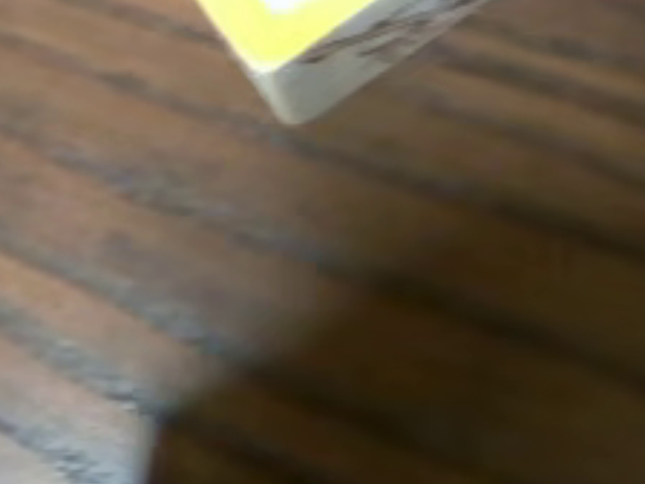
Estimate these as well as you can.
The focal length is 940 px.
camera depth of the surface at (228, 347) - 110 mm
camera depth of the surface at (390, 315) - 110 mm
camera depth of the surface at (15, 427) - 111 mm
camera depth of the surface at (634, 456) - 107 mm
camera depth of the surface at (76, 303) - 112 mm
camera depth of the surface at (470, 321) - 109 mm
